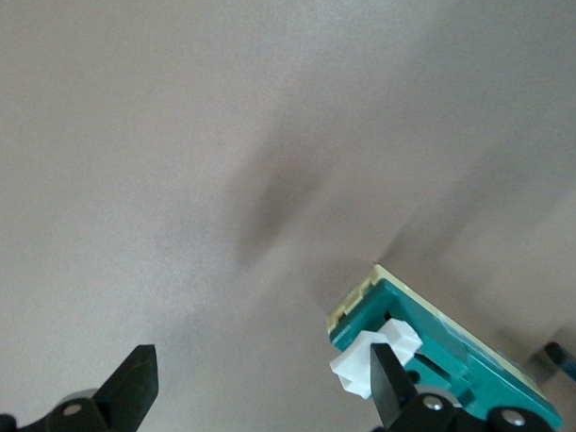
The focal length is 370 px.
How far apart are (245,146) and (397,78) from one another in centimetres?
8.1

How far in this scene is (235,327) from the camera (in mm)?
218

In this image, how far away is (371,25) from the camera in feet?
0.550

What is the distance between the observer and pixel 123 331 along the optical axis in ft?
0.739

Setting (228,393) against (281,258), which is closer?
(281,258)

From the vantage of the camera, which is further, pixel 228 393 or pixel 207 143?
pixel 228 393

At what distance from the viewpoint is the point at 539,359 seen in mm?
208

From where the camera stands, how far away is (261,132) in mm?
185

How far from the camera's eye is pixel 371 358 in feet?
0.478

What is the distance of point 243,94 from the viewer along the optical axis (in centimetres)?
18.1

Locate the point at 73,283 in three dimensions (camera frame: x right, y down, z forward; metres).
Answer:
(-0.130, 0.041, 0.219)

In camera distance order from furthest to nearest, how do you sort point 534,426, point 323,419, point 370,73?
point 323,419 → point 370,73 → point 534,426

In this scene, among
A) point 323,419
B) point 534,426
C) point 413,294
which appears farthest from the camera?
point 323,419

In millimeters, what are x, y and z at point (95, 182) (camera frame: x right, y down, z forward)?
(-106, -18, 200)

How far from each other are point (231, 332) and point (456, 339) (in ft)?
0.408

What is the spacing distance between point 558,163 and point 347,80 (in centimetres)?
11.2

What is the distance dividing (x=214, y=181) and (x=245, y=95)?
0.154 feet

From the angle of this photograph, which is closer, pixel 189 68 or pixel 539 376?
pixel 189 68

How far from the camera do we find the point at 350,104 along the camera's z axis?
0.178 meters

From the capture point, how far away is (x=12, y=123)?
0.194 meters

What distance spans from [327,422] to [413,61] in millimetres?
216

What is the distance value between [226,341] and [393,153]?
146mm

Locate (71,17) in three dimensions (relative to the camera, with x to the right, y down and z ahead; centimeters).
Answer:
(-10.6, -9.7, 17.7)
